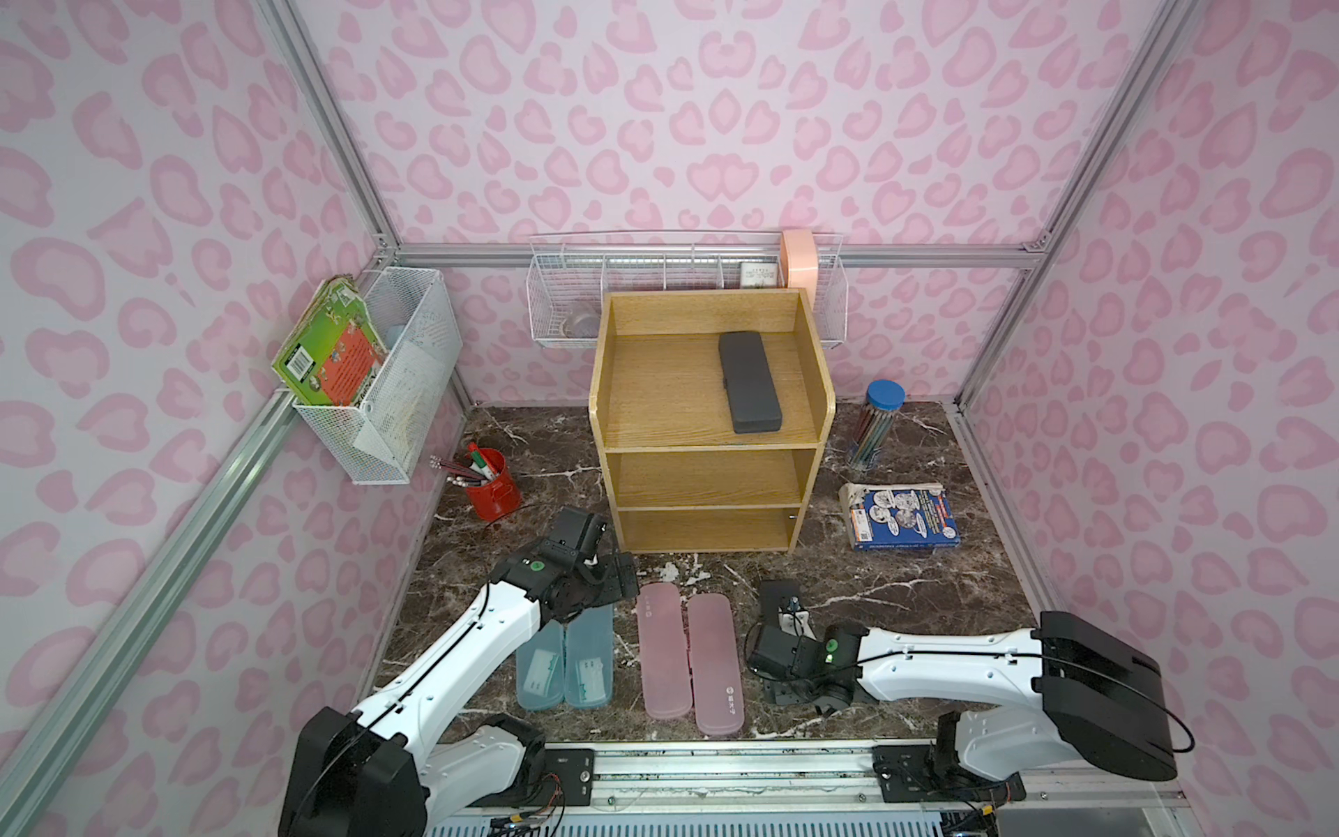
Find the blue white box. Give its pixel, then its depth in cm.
(876, 515), 100.1 cm
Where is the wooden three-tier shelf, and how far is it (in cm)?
(683, 481), 88.6 cm
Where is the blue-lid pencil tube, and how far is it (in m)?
(886, 397), 0.964 m
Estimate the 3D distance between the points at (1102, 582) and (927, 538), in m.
0.276
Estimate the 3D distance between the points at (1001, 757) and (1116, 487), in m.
0.529
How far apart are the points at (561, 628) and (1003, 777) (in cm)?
64.9
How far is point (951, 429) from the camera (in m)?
1.181
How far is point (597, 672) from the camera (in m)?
0.830
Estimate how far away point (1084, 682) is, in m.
0.431
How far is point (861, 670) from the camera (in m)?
0.561
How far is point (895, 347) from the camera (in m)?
1.166
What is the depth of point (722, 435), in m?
0.746
